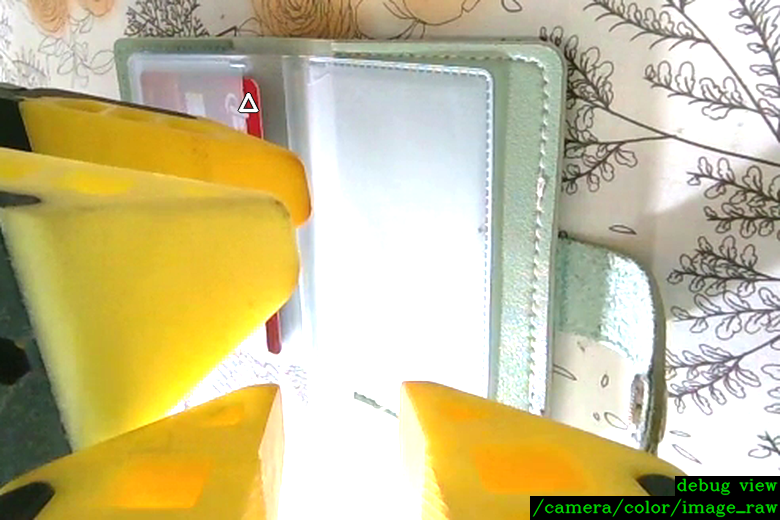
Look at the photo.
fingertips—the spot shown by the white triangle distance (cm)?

9.8 cm

